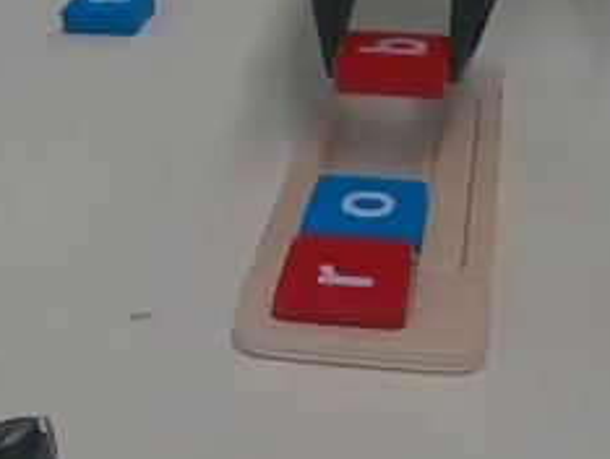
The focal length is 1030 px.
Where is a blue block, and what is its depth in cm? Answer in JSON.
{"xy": [379, 207], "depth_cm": 29.2}
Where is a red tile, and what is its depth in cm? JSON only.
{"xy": [345, 282], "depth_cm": 26.2}
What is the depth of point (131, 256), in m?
0.29
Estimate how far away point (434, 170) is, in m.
0.32
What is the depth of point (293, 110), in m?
0.36
